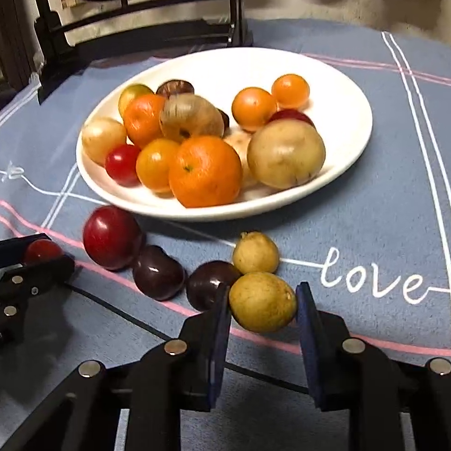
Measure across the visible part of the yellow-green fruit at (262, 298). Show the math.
Actual span ≈ 2.4 cm
Edges: (262, 272), (262, 332)
Span in the image = 332 - 272 = 60 px
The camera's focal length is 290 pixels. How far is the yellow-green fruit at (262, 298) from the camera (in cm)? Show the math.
Distance = focal length · actual span / span in the image = 290 · 2.4 / 60 = 11.6 cm
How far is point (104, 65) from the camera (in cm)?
39.8
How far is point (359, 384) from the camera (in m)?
0.06
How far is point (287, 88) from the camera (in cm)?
24.3
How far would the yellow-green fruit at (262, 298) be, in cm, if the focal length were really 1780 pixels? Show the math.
Distance = focal length · actual span / span in the image = 1780 · 2.4 / 60 = 71.2 cm
